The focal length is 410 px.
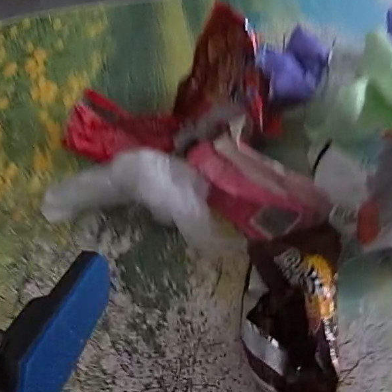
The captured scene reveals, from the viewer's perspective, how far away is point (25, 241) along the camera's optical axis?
220mm

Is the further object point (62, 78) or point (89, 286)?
point (62, 78)

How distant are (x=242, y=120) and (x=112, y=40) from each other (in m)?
0.180

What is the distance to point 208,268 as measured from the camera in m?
0.206

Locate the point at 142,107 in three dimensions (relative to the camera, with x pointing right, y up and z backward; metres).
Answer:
(-0.038, 0.060, -0.276)

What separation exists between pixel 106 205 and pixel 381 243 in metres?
0.145

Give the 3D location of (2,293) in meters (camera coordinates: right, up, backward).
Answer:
(-0.107, -0.056, -0.202)

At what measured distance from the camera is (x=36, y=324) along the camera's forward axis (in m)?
0.085

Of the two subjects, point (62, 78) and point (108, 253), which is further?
point (62, 78)

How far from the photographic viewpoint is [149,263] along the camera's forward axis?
0.209 metres

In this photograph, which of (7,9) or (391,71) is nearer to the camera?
(391,71)

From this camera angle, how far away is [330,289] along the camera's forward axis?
0.540 ft

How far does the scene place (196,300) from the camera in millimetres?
196

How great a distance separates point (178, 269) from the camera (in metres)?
0.206

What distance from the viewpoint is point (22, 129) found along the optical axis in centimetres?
27.1

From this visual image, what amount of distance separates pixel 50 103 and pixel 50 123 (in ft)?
0.071

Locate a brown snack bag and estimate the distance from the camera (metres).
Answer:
[301,330], 0.157 metres

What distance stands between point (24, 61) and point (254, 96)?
220mm
